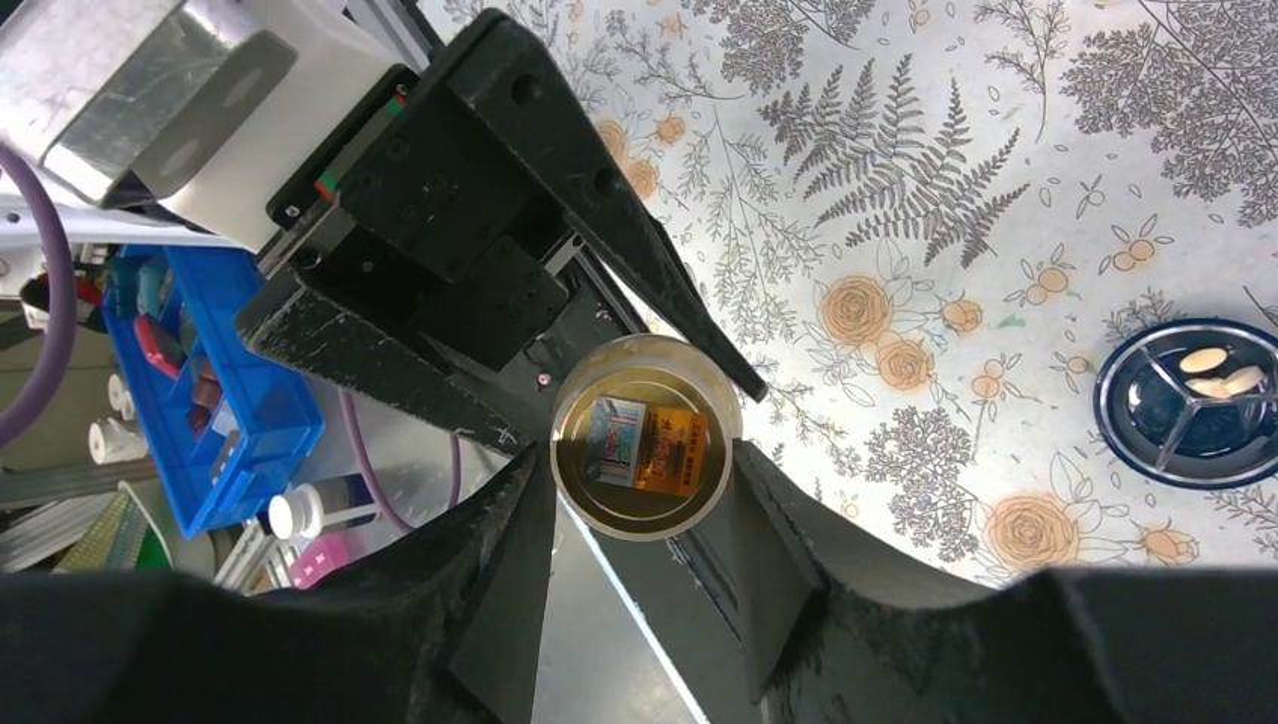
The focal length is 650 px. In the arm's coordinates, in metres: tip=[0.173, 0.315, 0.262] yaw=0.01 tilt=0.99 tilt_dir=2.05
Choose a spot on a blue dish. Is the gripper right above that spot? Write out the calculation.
Blue dish: at (1195, 441)
Spot straight below the gripper: (641, 449)
Offset right in the image ≈ 0.122 m
Offset up in the image ≈ -0.020 m
Image right, in the arm's axes = (cos(yaw), sin(yaw)) = (cos(0.01), sin(0.01)) = (1.000, 0.010)
Image up, in the arm's axes = (-sin(yaw), cos(yaw)) = (-0.010, 1.000)
Move = offset right · image right + offset up · image up = 0.122 · (1.000, 0.010) + (-0.020) · (-0.010, 1.000) = (0.122, -0.019) m
New position = tip + move = (0.173, 0.315) + (0.122, -0.019) = (0.295, 0.296) m
Length of the move = √(0.122² + (-0.019)²) = 0.123 m
Lined up (within 0.02 m)? 0.123 ≥ 0.02, so no
